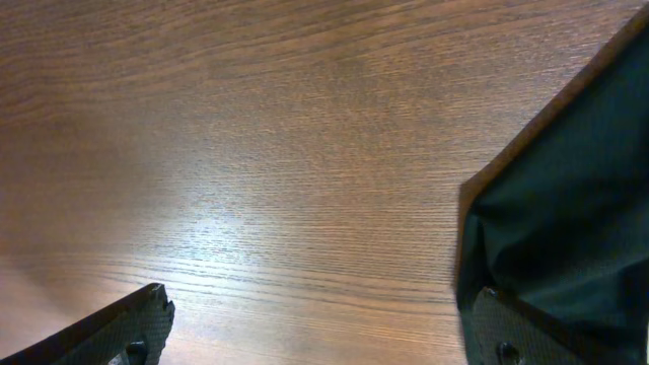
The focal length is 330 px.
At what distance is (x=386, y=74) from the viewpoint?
160mm

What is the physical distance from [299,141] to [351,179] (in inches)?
1.47

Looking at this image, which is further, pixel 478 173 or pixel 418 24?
pixel 478 173

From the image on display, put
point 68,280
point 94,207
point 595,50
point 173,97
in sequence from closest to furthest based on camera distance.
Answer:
point 595,50
point 173,97
point 94,207
point 68,280

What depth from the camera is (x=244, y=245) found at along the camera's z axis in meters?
0.24

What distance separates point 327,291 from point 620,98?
7.61 inches

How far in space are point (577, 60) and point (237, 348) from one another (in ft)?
1.07

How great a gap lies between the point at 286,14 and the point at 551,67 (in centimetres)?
12.2

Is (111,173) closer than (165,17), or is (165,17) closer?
(165,17)

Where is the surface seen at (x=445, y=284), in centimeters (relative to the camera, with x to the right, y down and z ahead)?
(7.7, 6.3, 20.3)

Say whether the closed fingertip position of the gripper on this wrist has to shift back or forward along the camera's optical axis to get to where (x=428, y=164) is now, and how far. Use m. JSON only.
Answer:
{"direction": "forward", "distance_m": 0.078}

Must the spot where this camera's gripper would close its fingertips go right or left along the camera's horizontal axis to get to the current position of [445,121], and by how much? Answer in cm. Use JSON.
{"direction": "right", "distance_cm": 6.1}

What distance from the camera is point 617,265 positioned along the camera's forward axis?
15.0cm

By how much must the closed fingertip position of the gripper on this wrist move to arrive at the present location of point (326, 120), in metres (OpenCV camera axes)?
(0.003, -0.069, 0.085)

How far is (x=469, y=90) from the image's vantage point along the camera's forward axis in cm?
15.2

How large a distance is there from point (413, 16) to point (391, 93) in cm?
3.5

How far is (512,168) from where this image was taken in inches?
6.18

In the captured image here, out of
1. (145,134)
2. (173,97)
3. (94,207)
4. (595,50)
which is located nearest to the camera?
(595,50)

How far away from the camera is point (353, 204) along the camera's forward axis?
19.8 centimetres

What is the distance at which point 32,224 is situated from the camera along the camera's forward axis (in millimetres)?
322

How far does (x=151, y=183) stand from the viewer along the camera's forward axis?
0.24m

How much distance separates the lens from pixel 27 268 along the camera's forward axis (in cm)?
36.7

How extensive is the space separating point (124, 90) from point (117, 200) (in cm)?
9.8

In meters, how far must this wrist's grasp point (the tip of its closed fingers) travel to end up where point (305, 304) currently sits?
0.17

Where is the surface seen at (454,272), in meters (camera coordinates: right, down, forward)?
(0.080, 0.054, 0.197)

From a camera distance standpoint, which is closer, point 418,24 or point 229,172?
point 418,24

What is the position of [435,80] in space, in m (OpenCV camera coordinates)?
(0.054, -0.048, 0.154)
